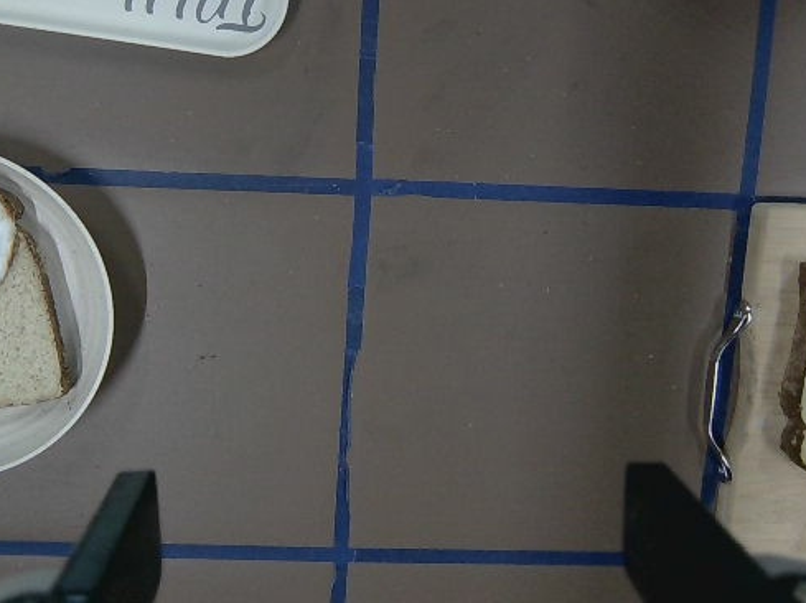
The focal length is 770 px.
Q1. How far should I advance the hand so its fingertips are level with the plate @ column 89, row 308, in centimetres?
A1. 29.3

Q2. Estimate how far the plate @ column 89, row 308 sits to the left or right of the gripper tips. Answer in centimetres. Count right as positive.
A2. -15.6

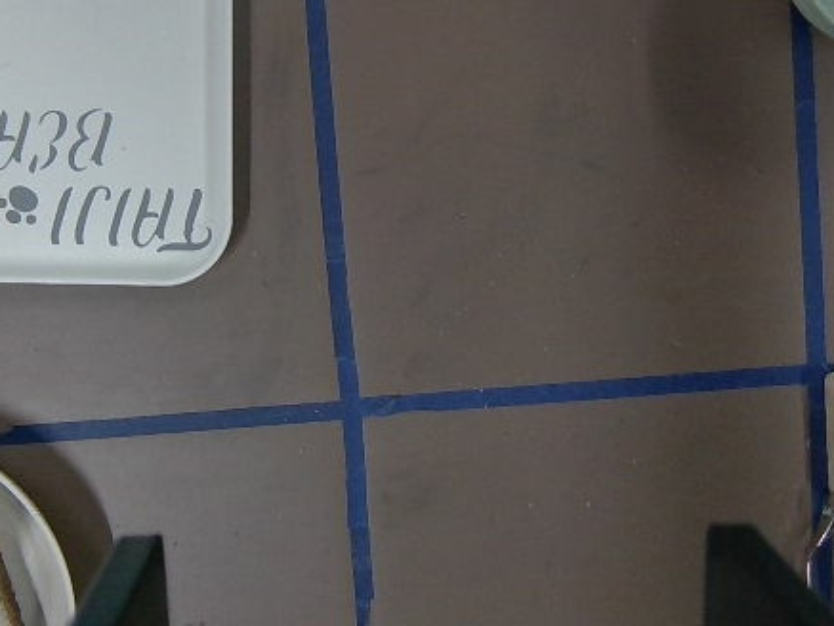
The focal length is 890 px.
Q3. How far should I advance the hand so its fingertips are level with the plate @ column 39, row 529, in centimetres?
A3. 28.3

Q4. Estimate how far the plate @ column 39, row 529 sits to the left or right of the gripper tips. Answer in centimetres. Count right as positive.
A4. -18.0

